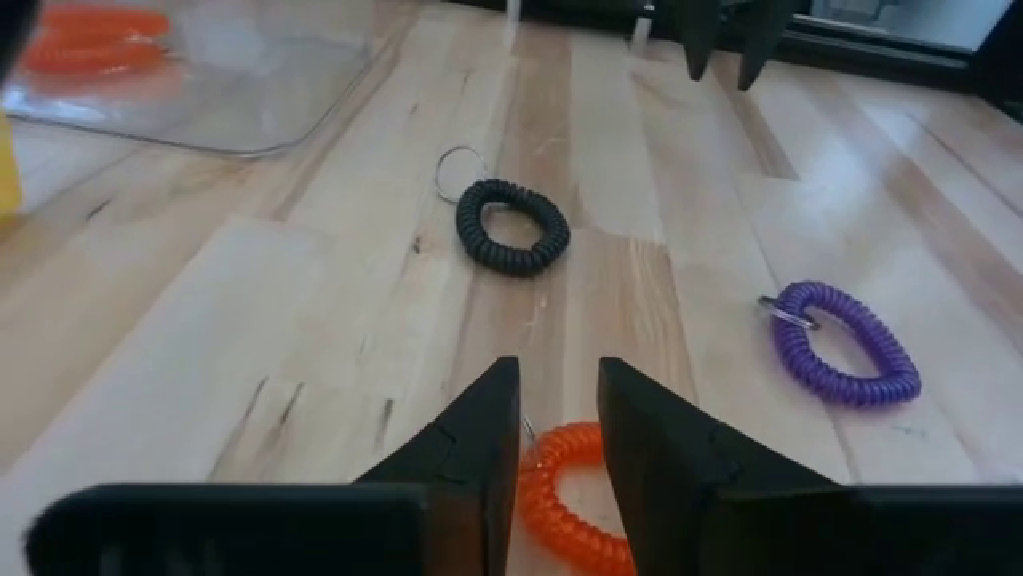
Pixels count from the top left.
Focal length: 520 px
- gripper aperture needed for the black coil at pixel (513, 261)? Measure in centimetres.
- 4.5 centimetres
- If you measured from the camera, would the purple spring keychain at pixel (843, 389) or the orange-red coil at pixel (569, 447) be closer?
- the orange-red coil
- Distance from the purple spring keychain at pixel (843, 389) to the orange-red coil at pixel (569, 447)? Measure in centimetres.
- 9.6 centimetres
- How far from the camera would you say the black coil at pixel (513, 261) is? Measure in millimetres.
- 191 millimetres
